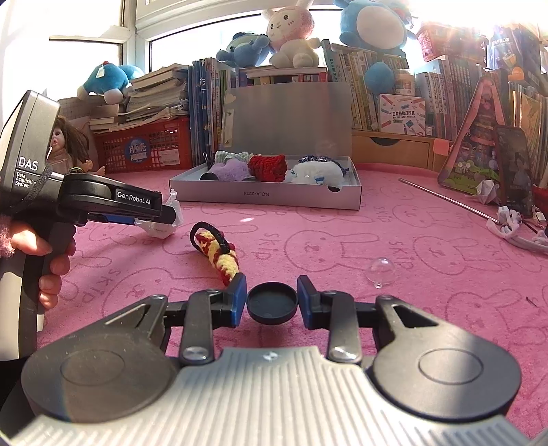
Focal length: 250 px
i need the depth for the point at (445, 192)
0.406 m
At what distance from the camera does the point at (261, 40) appear?
0.548 m
What distance separates the point at (439, 168) from the camera?
0.514 m
Which is closer to where the photo was taken from, the point at (424, 326) or the point at (211, 149)?
the point at (424, 326)
How far would I have to move to get from the point at (445, 192) to the point at (205, 230) in a straight line?
0.433 m
